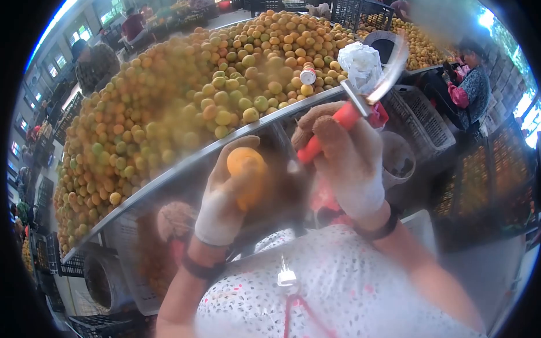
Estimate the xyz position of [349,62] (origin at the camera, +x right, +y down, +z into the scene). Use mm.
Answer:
(290, -398, 527)

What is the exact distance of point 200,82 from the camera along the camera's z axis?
2.078 ft

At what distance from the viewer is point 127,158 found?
511 mm

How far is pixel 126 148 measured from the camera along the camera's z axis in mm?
516

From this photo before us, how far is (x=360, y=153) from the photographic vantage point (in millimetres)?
146

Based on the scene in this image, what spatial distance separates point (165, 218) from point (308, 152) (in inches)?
17.35

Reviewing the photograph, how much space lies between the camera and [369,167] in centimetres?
14.7

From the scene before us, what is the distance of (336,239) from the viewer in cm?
23.1

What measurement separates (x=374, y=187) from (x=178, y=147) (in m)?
0.559

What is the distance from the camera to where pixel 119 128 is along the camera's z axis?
19.53 inches

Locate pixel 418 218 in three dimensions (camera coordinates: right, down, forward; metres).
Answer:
(0.602, 0.202, 0.518)

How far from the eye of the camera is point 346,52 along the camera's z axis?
52.3 centimetres

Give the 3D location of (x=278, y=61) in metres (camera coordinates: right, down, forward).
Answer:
(0.027, -0.430, 0.619)

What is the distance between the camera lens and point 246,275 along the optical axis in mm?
211
